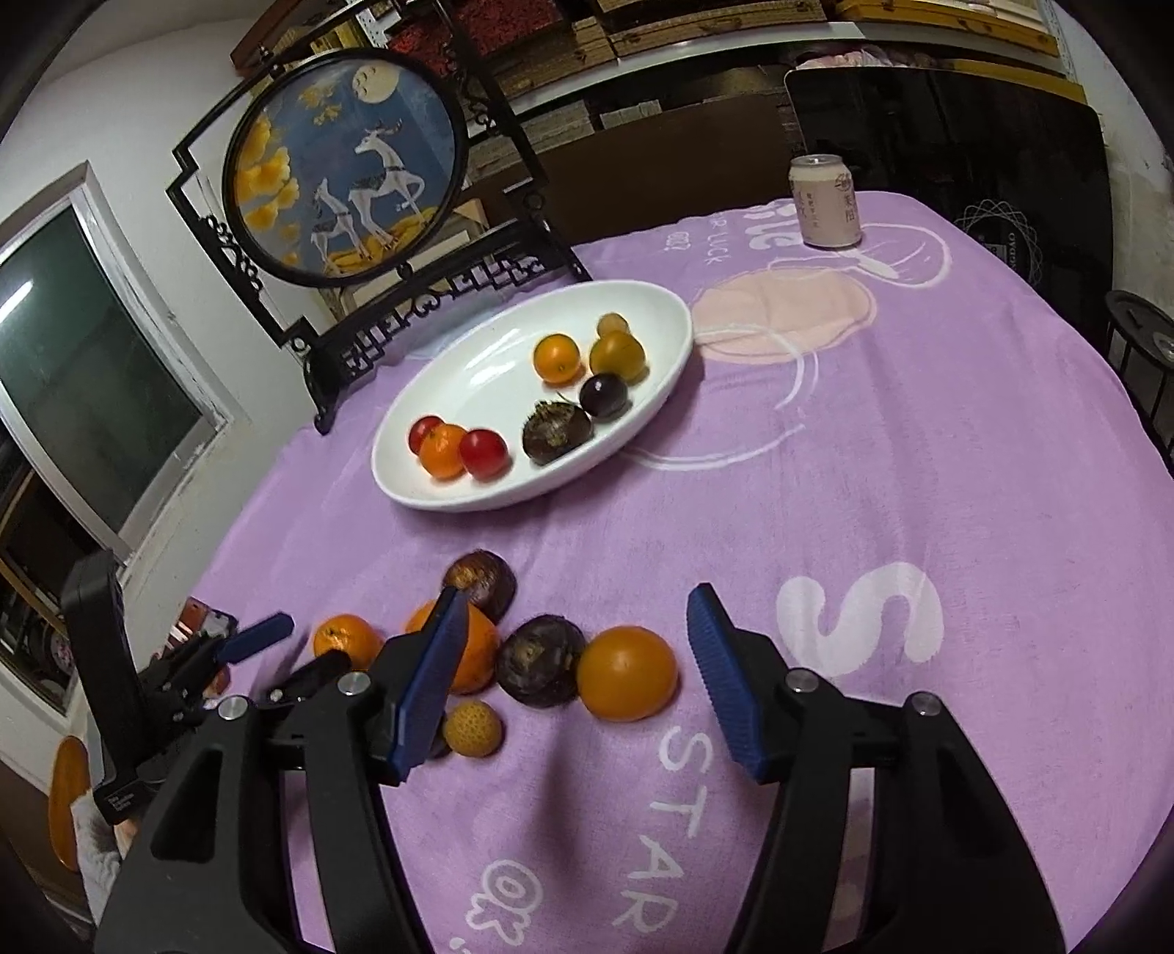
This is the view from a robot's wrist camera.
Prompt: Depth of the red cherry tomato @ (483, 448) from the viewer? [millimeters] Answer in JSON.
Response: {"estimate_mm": 271}

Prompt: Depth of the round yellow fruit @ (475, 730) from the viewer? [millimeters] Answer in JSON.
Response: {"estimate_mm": 161}

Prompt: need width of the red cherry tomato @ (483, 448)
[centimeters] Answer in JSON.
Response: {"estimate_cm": 2.8}

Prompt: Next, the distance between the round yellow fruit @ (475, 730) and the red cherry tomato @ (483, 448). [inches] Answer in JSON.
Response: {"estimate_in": 6.5}

